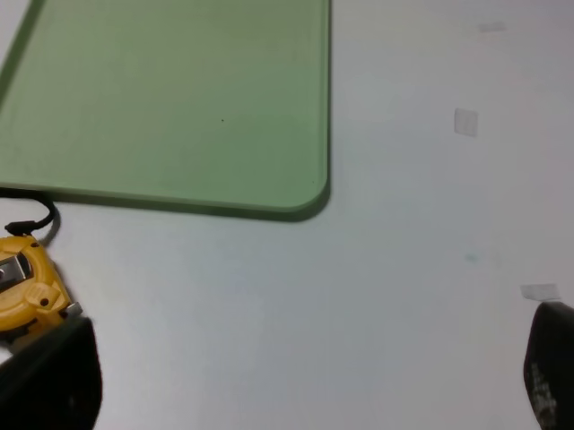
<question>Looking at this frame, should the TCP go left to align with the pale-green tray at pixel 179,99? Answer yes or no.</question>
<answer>yes</answer>
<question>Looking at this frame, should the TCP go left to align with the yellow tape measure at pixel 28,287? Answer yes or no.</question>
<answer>yes</answer>
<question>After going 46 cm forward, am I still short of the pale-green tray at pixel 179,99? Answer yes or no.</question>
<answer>no</answer>
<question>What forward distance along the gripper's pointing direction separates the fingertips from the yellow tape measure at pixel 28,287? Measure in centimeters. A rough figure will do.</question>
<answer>19</answer>
